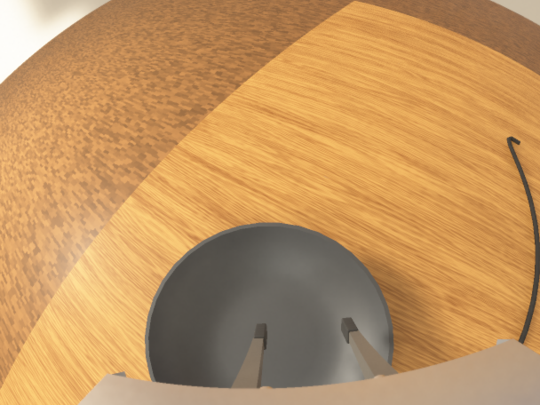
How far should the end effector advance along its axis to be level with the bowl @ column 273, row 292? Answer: 2.1in
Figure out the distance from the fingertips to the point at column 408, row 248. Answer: 4.6in
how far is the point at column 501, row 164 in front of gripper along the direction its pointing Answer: 4.1in
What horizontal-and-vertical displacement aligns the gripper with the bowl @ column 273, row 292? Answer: 0.7in left; 0.1in up
